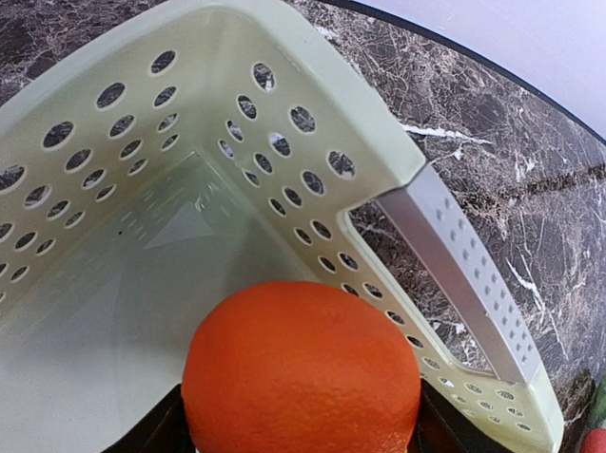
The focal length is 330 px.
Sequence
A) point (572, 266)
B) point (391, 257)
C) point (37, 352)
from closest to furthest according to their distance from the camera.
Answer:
point (37, 352) → point (391, 257) → point (572, 266)

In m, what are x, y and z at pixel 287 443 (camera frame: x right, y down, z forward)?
(-0.003, 0.049, 0.062)

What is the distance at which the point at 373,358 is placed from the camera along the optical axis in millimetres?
74

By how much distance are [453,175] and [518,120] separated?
126 mm

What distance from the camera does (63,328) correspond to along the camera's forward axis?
0.335 ft

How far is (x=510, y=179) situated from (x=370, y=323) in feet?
0.681

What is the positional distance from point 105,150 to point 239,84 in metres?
0.042

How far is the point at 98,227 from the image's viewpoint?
0.113 metres

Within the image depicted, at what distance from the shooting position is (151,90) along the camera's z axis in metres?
0.073

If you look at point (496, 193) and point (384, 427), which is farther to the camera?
point (496, 193)

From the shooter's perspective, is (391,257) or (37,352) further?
(391,257)

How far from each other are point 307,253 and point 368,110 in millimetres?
74

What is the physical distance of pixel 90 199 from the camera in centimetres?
9.4

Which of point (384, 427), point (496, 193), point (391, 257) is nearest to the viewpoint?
point (384, 427)

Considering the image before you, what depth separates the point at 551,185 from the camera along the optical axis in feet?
0.817

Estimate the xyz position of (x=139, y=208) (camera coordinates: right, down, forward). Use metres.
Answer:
(-0.066, -0.007, 0.121)

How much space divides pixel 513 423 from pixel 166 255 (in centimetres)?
16.4

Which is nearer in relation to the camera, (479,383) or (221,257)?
(479,383)

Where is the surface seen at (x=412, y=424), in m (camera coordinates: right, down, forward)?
(0.030, 0.054, 0.074)

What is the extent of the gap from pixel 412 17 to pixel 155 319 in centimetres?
26.5

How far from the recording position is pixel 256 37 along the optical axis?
0.066 metres

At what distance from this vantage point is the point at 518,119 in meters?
0.240

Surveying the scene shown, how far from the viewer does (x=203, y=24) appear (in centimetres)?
6.3
